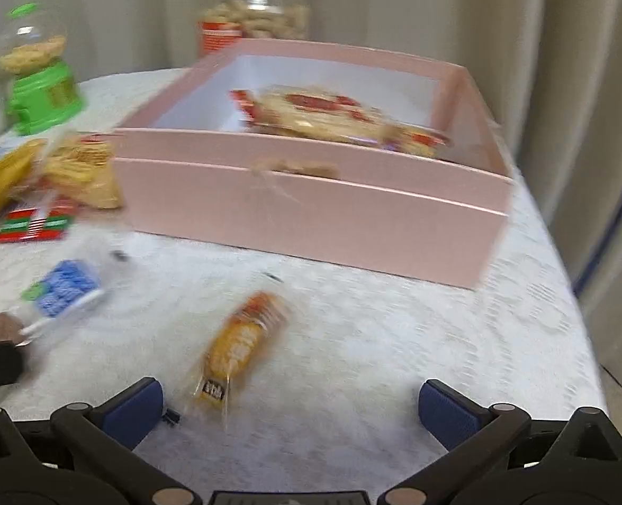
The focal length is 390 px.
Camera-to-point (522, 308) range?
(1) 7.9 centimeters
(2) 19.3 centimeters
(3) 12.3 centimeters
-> 2
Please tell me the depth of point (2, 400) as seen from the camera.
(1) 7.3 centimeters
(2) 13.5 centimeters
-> 2
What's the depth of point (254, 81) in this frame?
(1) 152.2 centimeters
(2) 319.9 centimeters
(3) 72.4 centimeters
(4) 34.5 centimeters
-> 4
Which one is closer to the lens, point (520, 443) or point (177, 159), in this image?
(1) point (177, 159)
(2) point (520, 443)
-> 2
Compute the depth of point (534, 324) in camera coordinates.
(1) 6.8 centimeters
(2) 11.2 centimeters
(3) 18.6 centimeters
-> 3
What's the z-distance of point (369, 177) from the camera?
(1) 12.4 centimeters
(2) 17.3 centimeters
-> 2
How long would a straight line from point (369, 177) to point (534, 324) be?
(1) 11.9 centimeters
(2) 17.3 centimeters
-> 1
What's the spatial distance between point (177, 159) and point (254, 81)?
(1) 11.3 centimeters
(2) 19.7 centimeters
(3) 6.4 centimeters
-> 2
